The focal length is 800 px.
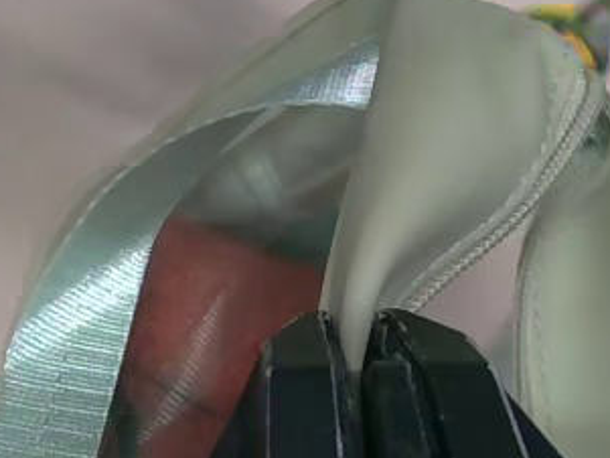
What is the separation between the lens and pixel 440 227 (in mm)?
103

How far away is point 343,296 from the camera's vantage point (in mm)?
90

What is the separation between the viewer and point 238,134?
0.503 ft

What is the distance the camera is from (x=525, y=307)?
130mm

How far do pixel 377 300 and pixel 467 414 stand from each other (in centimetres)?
2.5

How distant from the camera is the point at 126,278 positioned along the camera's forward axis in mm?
185

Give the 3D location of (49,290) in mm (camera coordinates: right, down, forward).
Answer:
(-66, 16, 204)

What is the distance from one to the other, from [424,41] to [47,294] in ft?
0.41

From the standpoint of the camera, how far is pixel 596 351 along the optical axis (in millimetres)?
123

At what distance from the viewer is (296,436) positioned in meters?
0.07

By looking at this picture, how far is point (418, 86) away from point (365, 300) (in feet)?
0.12

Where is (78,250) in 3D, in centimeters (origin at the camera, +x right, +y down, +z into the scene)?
(-5.7, 0.5, 19.8)

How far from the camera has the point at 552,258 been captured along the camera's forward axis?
0.422 feet

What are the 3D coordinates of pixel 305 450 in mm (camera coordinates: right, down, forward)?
(0, 18, 66)

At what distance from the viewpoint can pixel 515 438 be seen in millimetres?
69
